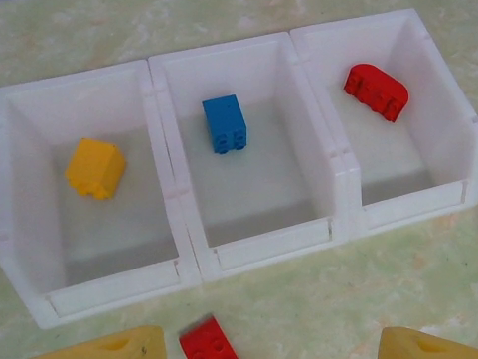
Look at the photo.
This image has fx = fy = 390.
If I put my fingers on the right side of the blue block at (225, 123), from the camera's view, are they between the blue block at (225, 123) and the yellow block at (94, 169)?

no

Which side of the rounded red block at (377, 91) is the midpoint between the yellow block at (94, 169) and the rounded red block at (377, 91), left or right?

left

